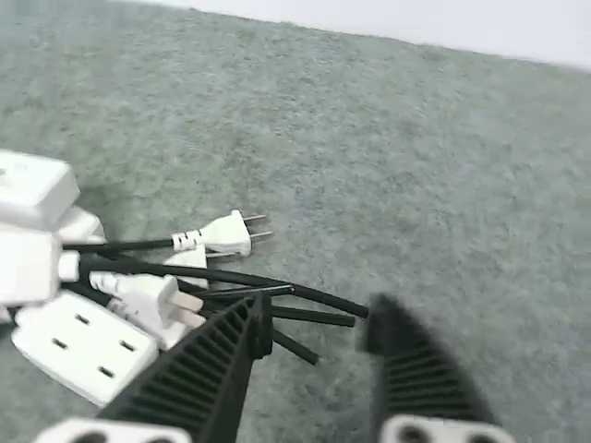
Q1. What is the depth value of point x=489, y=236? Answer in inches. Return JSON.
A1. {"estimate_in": 9.5}

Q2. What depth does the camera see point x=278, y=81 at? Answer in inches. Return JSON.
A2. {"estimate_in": 12.0}

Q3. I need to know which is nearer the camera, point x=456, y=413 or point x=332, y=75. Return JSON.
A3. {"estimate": "point x=456, y=413"}

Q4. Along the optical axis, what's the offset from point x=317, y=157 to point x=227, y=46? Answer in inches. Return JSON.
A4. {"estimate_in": 2.3}

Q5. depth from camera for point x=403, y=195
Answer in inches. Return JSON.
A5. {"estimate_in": 10.0}

